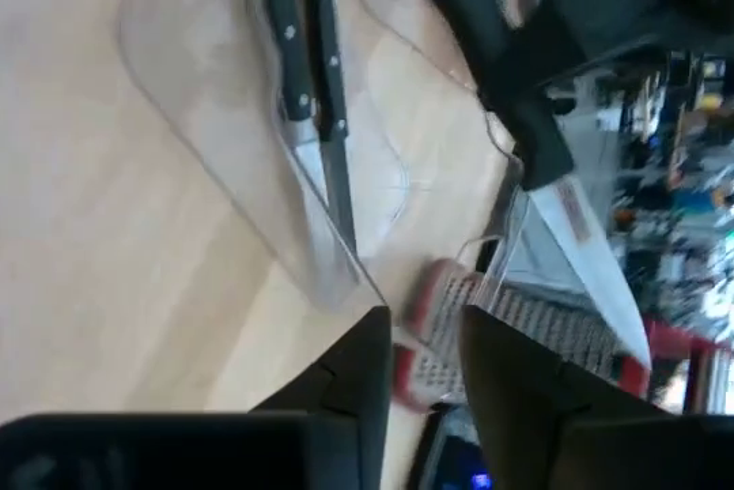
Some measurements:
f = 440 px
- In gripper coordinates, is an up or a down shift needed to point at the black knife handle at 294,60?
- Move up.
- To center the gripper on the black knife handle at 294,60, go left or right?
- Confirmed: left.
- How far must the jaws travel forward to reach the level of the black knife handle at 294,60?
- 0.185 metres from the fingertips.
